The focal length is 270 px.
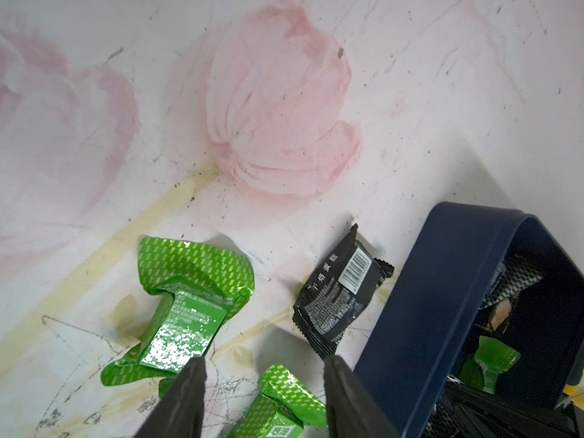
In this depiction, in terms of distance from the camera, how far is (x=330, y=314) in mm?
178

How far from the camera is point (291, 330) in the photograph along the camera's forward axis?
19.6 cm

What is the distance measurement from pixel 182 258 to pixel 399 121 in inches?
7.11

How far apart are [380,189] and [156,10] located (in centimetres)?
17.7

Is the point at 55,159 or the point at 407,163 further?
the point at 407,163

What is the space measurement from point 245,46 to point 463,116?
7.76 inches

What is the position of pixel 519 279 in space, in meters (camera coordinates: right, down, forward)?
(0.209, 0.053, 0.272)

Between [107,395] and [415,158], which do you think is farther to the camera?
[415,158]

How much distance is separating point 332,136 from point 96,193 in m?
0.145

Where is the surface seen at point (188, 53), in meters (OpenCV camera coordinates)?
(-0.055, -0.082, 0.137)

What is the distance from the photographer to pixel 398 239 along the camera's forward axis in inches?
9.15

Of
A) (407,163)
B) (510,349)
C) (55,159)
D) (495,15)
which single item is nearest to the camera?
(55,159)

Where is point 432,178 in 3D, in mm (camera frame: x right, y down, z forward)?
(117, -32, 240)

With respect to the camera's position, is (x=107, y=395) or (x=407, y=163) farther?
(x=407, y=163)

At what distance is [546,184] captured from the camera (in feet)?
1.074

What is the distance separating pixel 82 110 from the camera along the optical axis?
0.390 feet

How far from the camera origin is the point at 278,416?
0.580 feet

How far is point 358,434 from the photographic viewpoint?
67mm

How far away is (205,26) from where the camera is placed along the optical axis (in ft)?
0.457

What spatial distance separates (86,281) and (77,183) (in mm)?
48

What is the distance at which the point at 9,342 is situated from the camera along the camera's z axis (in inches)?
4.61

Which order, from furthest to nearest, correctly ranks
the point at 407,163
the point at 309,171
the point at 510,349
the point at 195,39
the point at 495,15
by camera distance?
the point at 510,349 > the point at 495,15 > the point at 407,163 > the point at 309,171 > the point at 195,39

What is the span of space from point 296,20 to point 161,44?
0.264 ft
